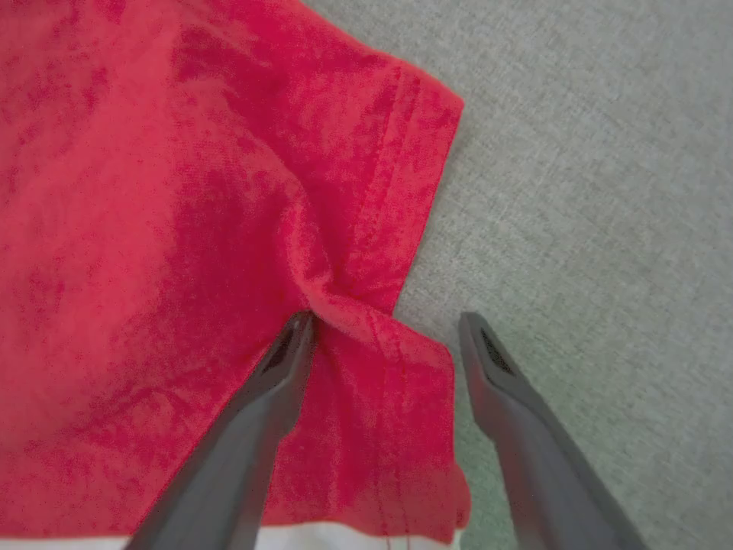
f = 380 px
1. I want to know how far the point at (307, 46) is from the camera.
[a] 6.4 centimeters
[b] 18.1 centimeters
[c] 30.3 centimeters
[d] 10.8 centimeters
[d]
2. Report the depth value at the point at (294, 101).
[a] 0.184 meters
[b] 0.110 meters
[b]
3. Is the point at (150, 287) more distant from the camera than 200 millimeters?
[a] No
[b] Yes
[a]
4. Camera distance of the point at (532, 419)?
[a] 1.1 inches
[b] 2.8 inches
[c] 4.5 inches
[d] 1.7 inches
[b]
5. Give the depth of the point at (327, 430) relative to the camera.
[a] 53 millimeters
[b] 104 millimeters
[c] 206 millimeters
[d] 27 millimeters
[b]
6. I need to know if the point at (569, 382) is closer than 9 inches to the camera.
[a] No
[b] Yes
[b]
